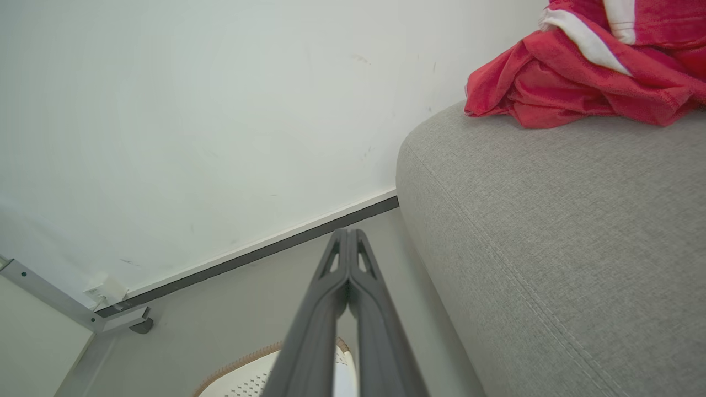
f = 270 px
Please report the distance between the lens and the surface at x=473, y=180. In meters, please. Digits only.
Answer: 0.299
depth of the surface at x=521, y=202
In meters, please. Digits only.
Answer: 0.245
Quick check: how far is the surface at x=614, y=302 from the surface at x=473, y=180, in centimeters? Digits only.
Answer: 17.0
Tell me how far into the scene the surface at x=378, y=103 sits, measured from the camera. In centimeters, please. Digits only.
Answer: 67.1
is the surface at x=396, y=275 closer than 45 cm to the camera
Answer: No.
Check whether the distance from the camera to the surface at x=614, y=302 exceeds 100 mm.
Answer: Yes.
